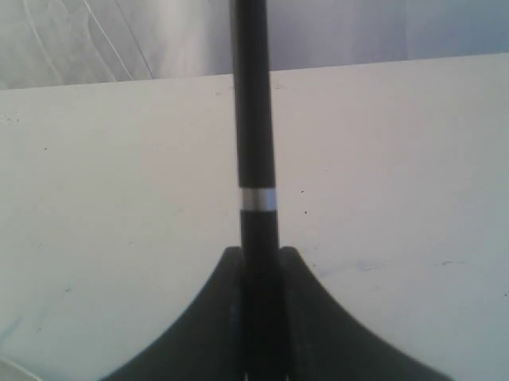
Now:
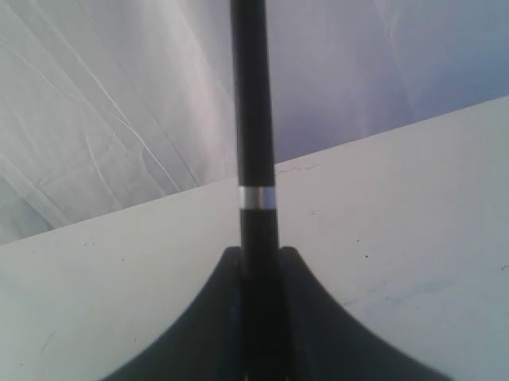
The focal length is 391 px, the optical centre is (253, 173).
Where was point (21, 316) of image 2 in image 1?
out of view
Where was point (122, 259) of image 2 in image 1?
[45, 149]
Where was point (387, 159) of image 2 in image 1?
[362, 98]
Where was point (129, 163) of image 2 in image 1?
[72, 31]
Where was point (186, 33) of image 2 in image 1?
out of view
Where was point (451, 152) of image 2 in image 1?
[434, 108]
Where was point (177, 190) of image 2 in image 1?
[127, 74]
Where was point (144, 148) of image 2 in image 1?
[90, 16]
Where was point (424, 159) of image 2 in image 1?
[402, 109]
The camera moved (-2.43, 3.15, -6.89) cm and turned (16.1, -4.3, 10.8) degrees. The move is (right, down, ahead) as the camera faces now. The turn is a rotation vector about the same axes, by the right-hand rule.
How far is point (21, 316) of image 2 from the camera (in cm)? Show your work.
Same point in image 1: out of view, so can't triangulate
Depth by eye ≈ 57.0 cm
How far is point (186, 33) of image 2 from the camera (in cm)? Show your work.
Same point in image 1: out of view, so can't triangulate
Depth by eye ≈ 59.5 cm
